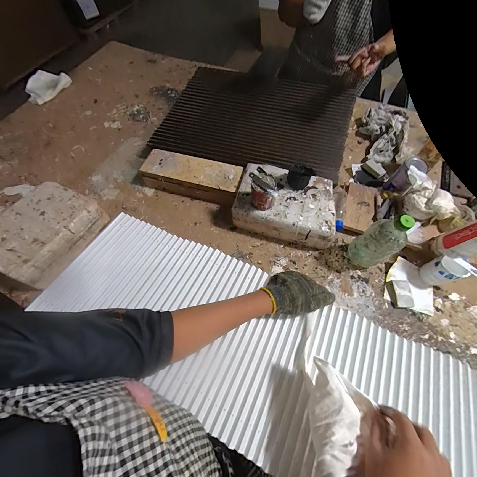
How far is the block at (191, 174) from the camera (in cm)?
68.2
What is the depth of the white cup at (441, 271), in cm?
53.4
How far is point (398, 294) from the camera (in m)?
0.532
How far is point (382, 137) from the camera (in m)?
0.694
